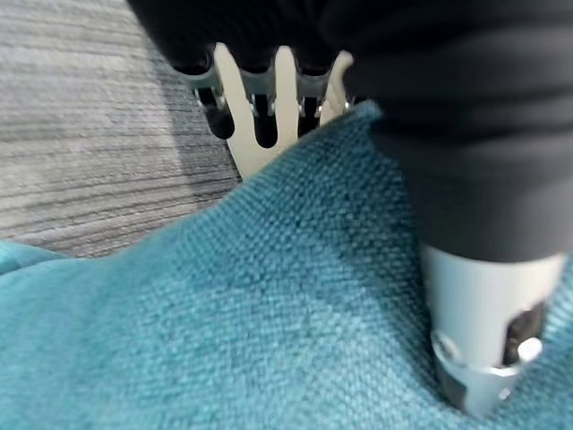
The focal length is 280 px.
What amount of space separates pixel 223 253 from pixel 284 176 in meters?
0.028

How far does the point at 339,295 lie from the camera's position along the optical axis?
74 mm

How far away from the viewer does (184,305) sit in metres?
0.080

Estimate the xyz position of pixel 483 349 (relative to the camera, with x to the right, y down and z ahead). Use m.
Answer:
(0.041, 0.026, 0.061)

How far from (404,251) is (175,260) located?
0.218ft

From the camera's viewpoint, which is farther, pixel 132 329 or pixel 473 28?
pixel 132 329

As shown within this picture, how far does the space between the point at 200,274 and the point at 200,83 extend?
0.102 metres

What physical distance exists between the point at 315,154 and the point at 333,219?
20 millimetres

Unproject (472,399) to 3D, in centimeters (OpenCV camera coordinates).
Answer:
(4.2, 4.0, 6.6)

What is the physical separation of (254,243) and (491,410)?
0.233 feet

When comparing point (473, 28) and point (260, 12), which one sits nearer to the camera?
point (473, 28)

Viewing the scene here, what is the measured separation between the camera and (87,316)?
0.094 meters

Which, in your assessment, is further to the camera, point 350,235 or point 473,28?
point 350,235

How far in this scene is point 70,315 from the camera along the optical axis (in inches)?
3.90

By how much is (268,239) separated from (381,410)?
0.167ft

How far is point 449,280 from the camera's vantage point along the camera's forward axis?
0.199ft

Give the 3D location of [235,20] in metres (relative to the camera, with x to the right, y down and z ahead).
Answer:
(-0.014, -0.052, 0.069)

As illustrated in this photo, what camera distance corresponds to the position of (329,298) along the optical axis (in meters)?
0.074

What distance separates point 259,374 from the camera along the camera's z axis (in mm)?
72

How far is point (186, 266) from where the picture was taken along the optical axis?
8.3cm

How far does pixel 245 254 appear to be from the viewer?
0.255 feet
